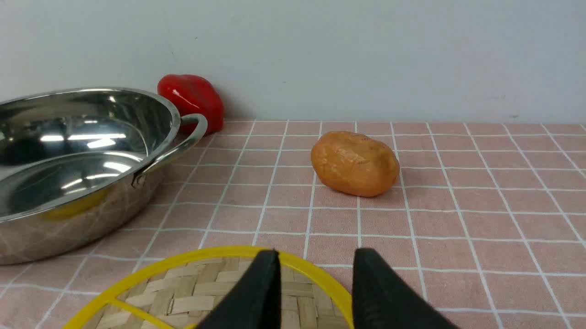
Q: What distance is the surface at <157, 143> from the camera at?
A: 49.1 centimetres
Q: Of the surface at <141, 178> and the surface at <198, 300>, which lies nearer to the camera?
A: the surface at <198, 300>
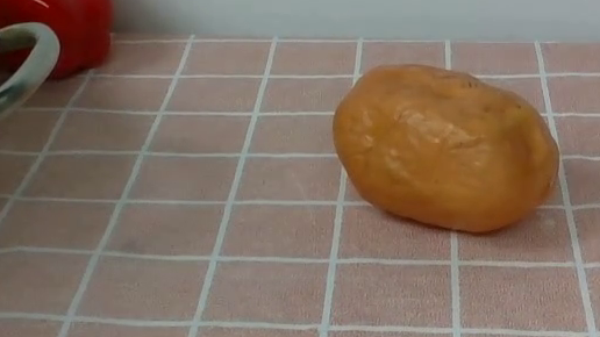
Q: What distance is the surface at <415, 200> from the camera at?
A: 42.0 centimetres
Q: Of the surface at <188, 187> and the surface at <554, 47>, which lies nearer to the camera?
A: the surface at <188, 187>
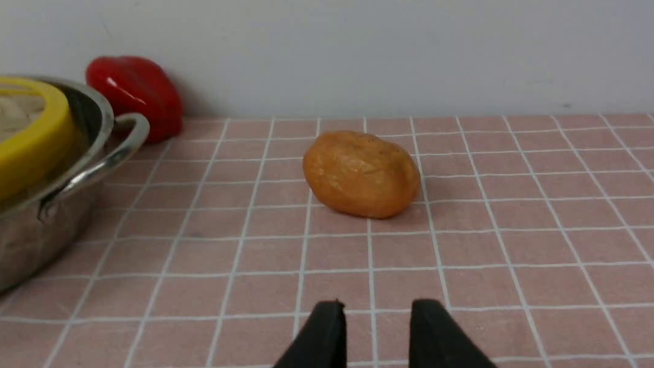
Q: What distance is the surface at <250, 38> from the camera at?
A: 56.2 centimetres
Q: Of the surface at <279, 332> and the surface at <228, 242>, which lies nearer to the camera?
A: the surface at <279, 332>
